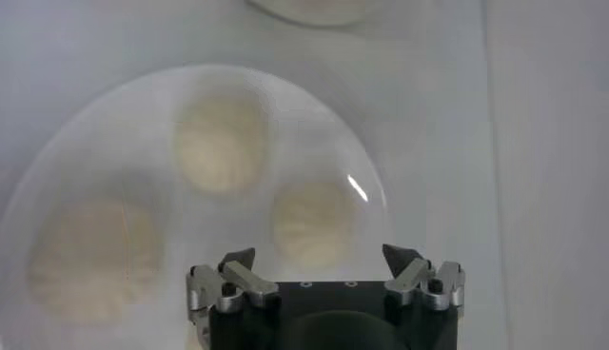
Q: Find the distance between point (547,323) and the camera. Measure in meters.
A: 0.45 m
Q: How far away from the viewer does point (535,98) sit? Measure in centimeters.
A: 49 cm
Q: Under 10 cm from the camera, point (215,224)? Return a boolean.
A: False
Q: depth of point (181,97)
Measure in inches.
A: 10 in
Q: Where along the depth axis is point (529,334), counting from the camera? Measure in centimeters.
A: 43 cm
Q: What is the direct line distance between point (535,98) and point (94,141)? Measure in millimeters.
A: 592 mm
